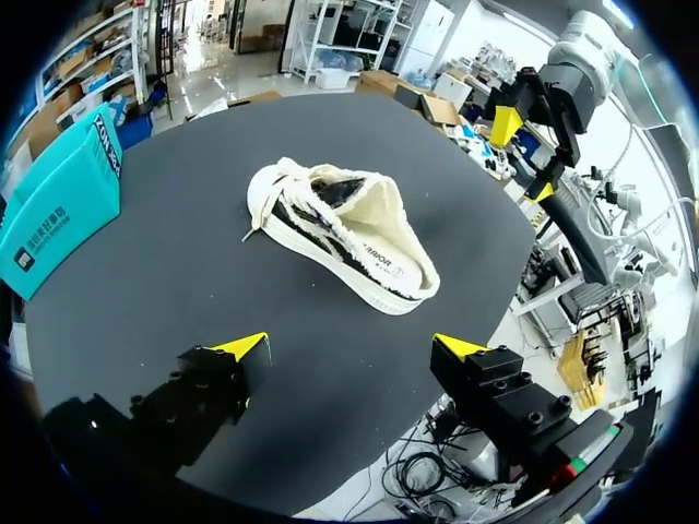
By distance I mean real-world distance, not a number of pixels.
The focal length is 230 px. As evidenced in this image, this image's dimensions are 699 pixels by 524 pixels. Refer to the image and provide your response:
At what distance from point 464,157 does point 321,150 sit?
0.413 meters

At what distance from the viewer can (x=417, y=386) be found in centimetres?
22.7

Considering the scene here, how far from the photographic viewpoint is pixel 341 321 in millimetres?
246

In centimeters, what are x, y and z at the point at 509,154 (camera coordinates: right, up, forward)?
(99.4, 64.2, 110.2)

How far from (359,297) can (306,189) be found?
0.135 m

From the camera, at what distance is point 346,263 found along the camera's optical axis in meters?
0.244

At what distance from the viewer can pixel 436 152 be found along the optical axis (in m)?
0.508

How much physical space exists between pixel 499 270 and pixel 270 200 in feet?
1.269

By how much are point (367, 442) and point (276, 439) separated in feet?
0.306

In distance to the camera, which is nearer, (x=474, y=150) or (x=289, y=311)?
(x=289, y=311)

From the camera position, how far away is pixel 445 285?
307mm

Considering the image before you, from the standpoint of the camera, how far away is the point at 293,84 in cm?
226.5

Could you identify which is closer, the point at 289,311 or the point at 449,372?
the point at 449,372

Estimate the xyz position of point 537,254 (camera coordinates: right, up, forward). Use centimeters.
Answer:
(160.8, 1.0, 151.9)

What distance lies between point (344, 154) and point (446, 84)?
12.640 feet

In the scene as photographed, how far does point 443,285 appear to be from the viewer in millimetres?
306

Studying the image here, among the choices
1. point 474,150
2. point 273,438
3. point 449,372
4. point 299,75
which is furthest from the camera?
point 299,75

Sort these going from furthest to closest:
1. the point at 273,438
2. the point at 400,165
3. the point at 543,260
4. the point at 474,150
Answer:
the point at 543,260 → the point at 474,150 → the point at 400,165 → the point at 273,438

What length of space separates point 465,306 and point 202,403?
0.327 meters

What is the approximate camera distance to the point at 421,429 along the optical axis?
2.422 ft

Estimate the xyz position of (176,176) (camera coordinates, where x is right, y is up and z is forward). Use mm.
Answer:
(-289, 132, 283)

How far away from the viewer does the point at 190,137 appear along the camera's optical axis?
337mm
